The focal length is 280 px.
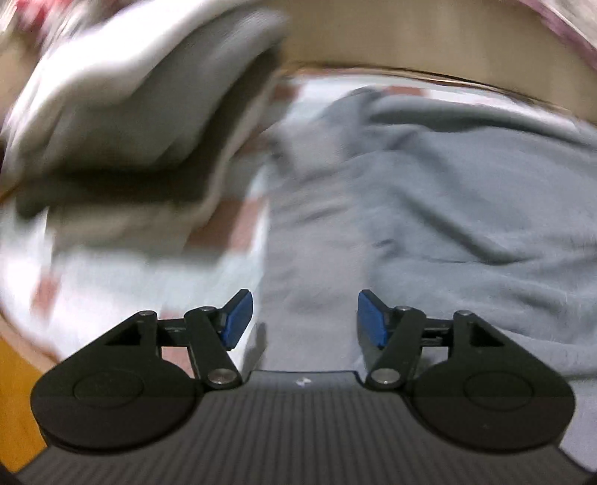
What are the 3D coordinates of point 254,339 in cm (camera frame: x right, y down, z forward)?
(-3.6, 7.4, 19.7)

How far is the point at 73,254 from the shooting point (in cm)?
25.1

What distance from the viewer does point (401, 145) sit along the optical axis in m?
0.279

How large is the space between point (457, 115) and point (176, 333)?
34.4 centimetres

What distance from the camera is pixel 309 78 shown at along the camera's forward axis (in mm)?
437

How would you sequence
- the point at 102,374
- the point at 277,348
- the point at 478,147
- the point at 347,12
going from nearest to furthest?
the point at 102,374 → the point at 277,348 → the point at 478,147 → the point at 347,12

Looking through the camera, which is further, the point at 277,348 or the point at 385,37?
the point at 385,37

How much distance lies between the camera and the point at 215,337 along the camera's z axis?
8.2 cm

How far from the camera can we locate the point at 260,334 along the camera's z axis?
199mm

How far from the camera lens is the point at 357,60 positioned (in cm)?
43.3

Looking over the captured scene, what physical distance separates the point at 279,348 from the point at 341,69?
19.17 inches

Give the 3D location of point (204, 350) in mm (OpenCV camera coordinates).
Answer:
(-29, 32, 75)

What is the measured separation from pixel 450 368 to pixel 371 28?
51.9 centimetres

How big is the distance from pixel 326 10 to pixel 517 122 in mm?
359

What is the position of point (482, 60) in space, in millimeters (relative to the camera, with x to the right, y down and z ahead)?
(331, -333, 349)

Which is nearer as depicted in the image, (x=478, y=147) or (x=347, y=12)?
(x=478, y=147)

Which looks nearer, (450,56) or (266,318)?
(266,318)

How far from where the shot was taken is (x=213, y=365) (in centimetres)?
6.8

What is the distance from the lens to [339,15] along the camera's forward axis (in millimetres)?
362

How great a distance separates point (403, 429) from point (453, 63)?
55.7 cm

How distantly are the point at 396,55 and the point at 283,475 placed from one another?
555 millimetres

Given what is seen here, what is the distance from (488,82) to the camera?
37.9cm

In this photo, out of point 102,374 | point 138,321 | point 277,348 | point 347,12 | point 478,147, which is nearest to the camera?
point 102,374
